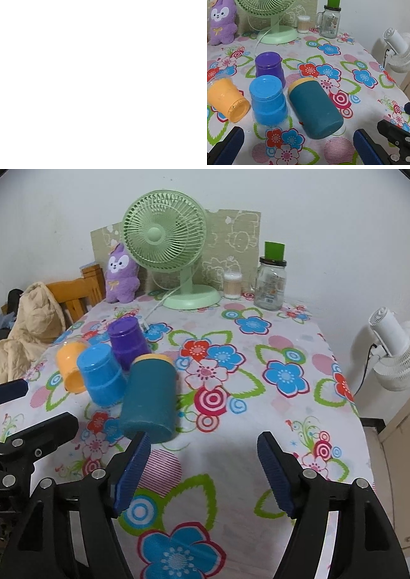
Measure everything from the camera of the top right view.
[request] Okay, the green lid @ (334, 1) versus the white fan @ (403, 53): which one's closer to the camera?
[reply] Closer: the green lid
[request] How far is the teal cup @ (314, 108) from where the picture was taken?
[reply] Looks like 20.5 centimeters.
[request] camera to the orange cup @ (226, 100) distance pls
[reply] The camera is 19.9 centimeters from the orange cup @ (226, 100).
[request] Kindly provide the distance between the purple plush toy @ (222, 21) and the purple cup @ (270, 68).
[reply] 38.8 centimeters or so.
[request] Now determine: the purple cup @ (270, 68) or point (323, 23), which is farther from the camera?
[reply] Point (323, 23) sits farther back.
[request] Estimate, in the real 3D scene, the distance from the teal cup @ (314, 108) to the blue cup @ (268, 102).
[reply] That's roughly 7.2 centimeters.
